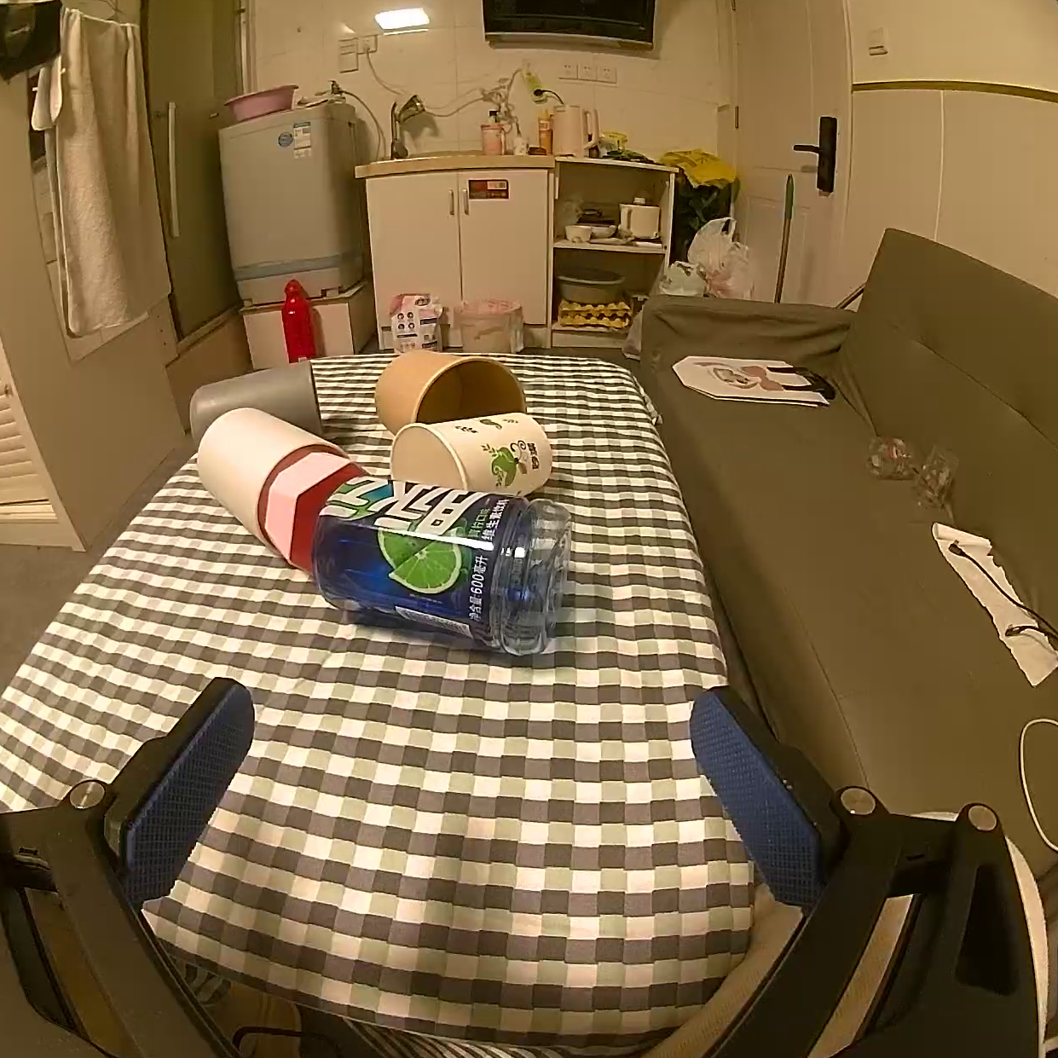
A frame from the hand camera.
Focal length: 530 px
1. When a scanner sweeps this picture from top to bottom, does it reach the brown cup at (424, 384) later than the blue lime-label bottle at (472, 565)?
no
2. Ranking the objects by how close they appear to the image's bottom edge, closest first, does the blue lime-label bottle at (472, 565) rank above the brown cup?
yes
